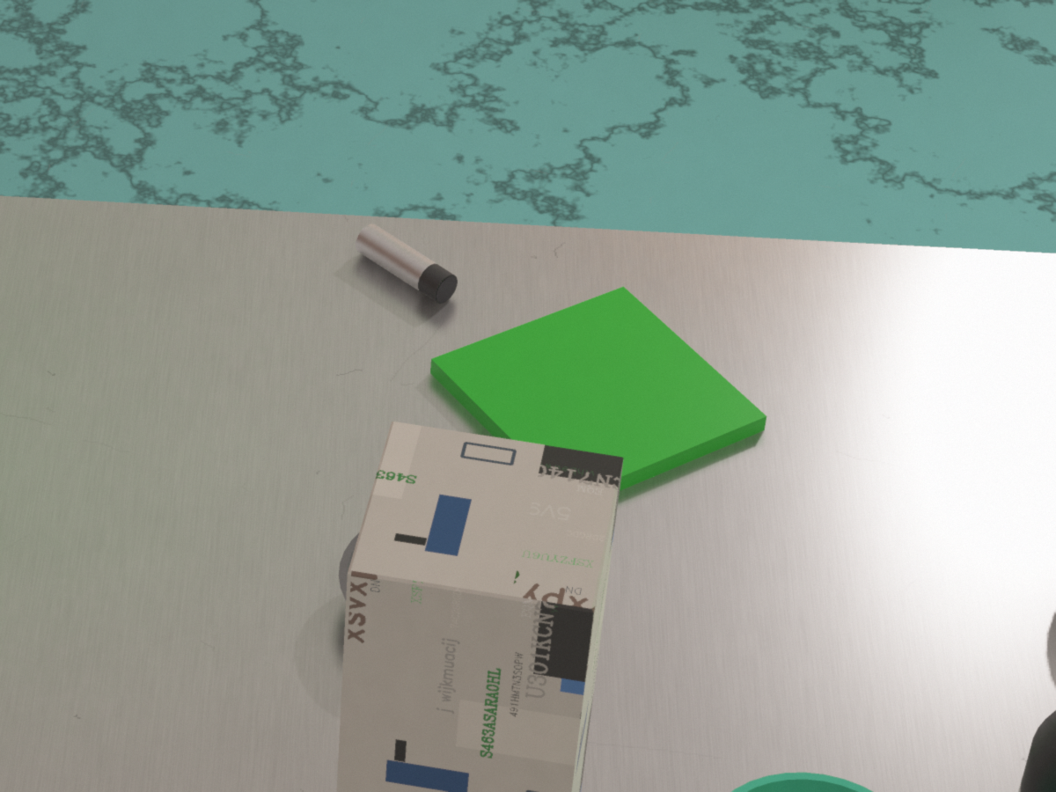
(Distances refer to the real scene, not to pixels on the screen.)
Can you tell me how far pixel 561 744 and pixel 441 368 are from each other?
1.245 ft

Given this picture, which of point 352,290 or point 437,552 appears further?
point 352,290

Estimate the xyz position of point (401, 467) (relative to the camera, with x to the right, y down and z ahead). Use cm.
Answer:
(-3.8, 2.2, 87.8)

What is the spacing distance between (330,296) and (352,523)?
14.7 centimetres

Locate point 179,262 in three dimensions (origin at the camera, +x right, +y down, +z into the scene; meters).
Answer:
(-0.154, -0.059, 1.287)

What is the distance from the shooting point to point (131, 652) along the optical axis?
110.1 cm

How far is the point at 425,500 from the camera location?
2.848 feet

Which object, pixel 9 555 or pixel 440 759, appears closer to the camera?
pixel 440 759

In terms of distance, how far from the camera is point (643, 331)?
126.2cm

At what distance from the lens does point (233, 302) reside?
1268mm

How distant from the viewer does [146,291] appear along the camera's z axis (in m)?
1.269

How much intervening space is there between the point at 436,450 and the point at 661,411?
346 millimetres

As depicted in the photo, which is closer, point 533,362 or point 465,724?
point 465,724

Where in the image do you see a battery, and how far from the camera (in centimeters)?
(407,263), 127.8 centimeters

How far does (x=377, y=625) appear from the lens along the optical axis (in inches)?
33.60

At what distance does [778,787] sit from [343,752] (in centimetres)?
14.1

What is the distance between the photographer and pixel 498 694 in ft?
2.835

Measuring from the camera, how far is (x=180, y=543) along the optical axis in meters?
1.149
